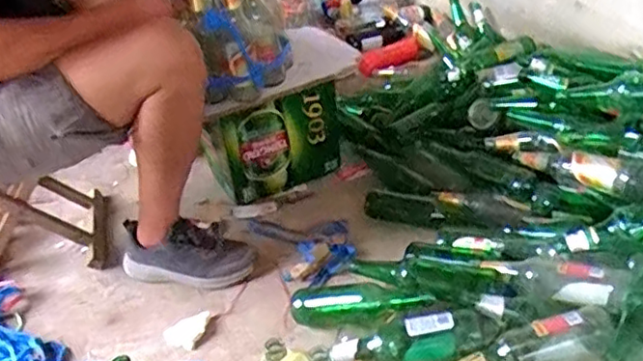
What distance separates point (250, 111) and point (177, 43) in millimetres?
371

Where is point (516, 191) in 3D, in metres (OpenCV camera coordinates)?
(0.388, 0.022, 1.244)

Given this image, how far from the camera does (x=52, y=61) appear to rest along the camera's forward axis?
96.0 cm

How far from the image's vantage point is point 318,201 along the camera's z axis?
1446 millimetres

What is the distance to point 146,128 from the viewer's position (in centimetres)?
106.0

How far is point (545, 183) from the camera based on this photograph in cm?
119.2

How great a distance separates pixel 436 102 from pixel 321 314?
0.639 metres

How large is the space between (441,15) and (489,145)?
28.83 inches

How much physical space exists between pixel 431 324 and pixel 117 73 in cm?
62.7

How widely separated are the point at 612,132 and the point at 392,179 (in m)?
0.467

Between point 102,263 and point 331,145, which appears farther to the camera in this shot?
point 331,145

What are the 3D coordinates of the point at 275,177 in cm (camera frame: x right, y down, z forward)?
(-10.7, -0.8, 145.2)

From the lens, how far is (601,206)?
1.107 meters

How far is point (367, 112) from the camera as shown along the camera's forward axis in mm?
1629

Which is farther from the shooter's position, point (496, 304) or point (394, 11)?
point (394, 11)

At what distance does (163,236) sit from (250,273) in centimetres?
18.8

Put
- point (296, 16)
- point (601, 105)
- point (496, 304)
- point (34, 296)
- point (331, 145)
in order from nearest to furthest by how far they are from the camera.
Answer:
point (496, 304), point (601, 105), point (34, 296), point (331, 145), point (296, 16)

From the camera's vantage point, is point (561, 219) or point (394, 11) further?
point (394, 11)

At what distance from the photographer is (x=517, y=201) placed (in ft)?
4.068

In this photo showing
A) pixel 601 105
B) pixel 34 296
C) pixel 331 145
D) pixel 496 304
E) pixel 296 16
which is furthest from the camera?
pixel 296 16

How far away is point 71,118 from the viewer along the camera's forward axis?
1.004 m

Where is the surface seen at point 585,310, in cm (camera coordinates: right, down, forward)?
(39.3, 19.3, 92.7)

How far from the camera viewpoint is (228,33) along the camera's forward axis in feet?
4.018
